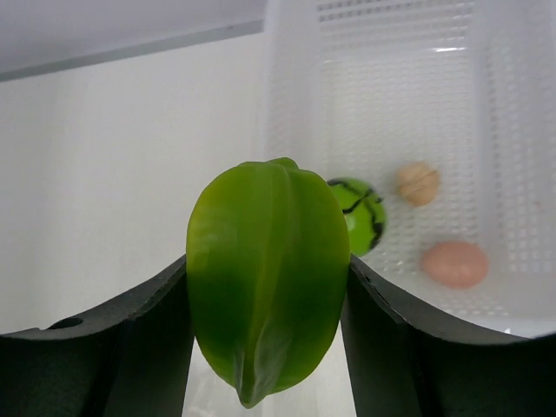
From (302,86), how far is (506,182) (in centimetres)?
24.3

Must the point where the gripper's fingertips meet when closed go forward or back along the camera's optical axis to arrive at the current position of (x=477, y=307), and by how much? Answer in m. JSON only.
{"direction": "forward", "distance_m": 0.141}

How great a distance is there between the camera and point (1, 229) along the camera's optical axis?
52.7 cm

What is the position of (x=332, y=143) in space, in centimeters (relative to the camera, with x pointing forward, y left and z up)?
(41.3, -6.6, 8.2)

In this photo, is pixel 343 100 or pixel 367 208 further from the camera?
pixel 343 100

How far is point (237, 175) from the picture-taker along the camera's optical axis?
110 mm

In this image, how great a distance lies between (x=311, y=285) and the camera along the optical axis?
0.108m

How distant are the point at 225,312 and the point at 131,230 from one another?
40.7cm

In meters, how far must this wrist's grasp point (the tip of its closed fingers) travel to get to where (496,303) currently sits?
0.246

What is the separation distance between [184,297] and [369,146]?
0.336 m

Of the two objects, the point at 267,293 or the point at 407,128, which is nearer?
the point at 267,293

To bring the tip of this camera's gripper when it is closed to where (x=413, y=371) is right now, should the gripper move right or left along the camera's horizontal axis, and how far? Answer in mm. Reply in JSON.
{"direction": "right", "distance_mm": 32}

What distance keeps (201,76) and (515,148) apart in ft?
1.303

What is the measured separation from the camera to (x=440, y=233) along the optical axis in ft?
1.195

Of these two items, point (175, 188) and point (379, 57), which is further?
point (175, 188)

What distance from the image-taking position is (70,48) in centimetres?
53.5

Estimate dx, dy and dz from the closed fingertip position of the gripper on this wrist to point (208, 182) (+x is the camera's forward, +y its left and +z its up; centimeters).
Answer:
(30.1, 8.9, 5.9)

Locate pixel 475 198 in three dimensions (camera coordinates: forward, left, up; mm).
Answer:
(361, -211, 14)

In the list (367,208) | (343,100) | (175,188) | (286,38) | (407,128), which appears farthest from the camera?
(175,188)

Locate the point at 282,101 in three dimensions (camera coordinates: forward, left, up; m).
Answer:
(0.361, -0.005, 0.117)

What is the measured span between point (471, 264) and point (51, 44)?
2.142ft

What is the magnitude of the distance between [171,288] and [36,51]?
63.5 centimetres

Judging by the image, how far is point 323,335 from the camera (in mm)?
114

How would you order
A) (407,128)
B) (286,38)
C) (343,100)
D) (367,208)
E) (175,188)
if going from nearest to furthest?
(367,208) < (286,38) < (407,128) < (343,100) < (175,188)

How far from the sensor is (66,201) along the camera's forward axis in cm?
50.5

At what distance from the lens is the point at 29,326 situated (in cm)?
47.9

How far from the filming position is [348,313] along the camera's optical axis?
12.7cm
